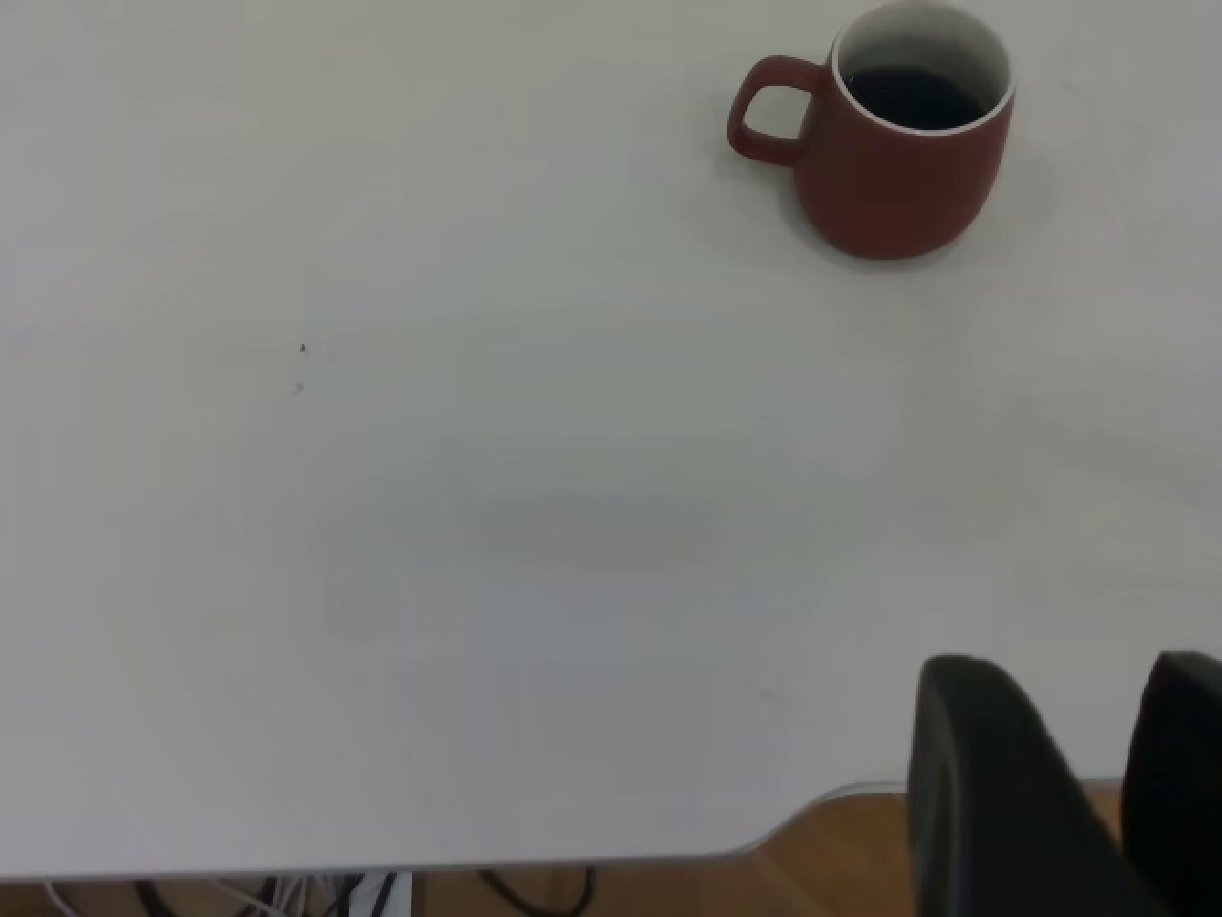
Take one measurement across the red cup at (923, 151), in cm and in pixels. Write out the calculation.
True size: about 10.1 cm
Endpoints: (827, 55), (980, 208)
Apparent size = sqrt((980 - 827)^2 + (208 - 55)^2) = 216 px
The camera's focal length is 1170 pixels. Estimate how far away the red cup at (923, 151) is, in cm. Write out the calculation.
Depth = focal length * true size / apparent size = 1170 * 10.1 / 216 = 54.7 cm
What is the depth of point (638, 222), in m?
0.580
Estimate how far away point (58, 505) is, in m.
0.518
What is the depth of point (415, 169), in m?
0.597
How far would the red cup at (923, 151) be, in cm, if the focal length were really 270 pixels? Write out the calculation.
Depth = focal length * true size / apparent size = 270 * 10.1 / 216 = 12.6 cm
